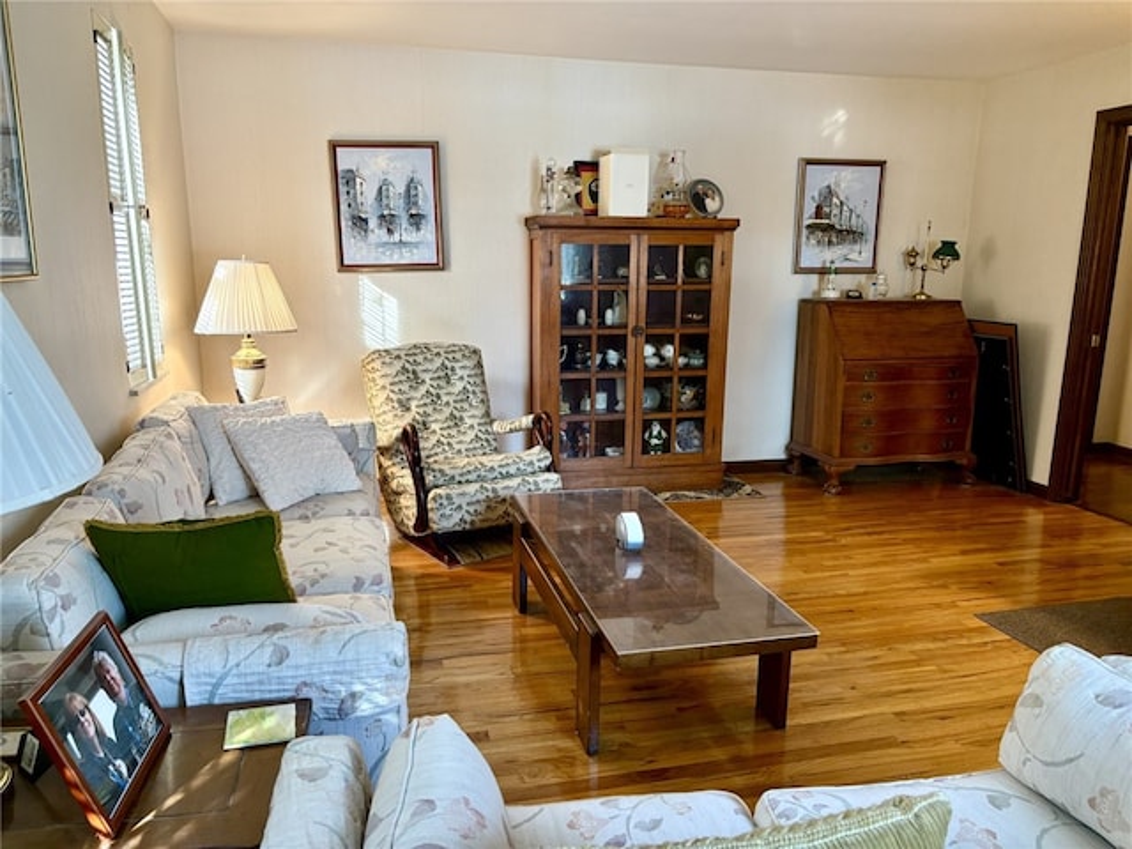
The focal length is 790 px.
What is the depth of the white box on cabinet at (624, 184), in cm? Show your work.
Endpoints: (624, 151), (624, 217)
True span ≈ 35.4 cm
Apparent span = 217 - 151 = 66 px
Distance = focal length * true span / apparent span = 790 * 35.4 / 66 = 423.7 cm
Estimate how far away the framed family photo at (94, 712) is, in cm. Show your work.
Endpoints: (100, 612), (113, 838)
True span ≈ 34.0 cm
Apparent span = sqrt((113 - 100)^2 + (838 - 612)^2) = 226 px
Distance = focal length * true span / apparent span = 790 * 34.0 / 226 = 118.8 cm
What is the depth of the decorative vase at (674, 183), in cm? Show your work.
Endpoints: (672, 149), (671, 217)
True span ≈ 38.8 cm
Apparent span = sqrt((672 - 671)^2 + (217 - 149)^2) = 68 px
Distance = focal length * true span / apparent span = 790 * 38.8 / 68 = 450.8 cm
